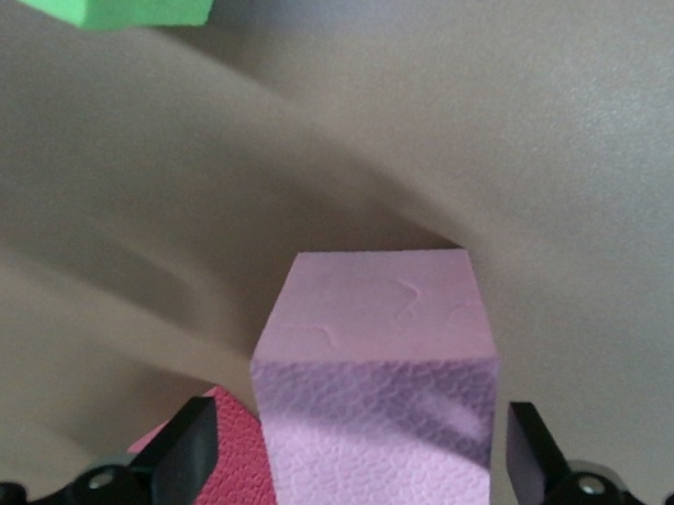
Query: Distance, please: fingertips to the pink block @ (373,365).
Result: Around 58 millimeters.
